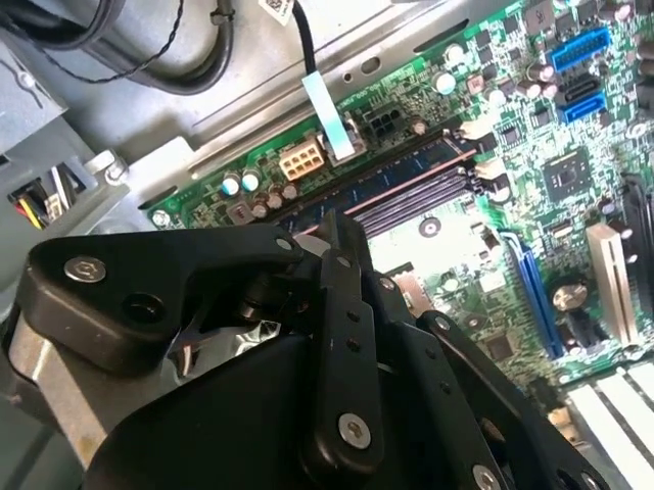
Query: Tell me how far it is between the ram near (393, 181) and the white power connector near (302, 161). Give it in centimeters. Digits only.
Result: 4.2
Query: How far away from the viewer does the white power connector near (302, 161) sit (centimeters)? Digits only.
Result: 18.1
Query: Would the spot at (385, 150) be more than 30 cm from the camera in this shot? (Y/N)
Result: N
